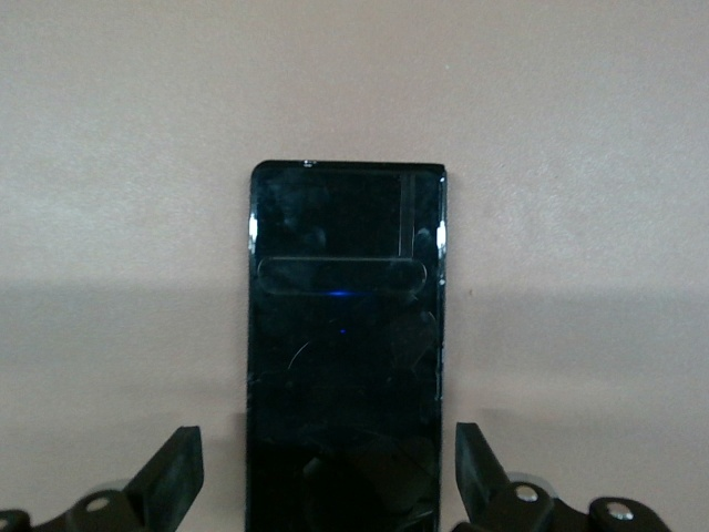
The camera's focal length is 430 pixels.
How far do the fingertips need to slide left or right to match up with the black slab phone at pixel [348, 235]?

right by 0.7 cm

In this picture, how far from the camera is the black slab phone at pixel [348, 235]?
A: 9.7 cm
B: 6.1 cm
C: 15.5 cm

C

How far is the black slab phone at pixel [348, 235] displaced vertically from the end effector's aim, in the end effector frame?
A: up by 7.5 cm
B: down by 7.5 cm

A

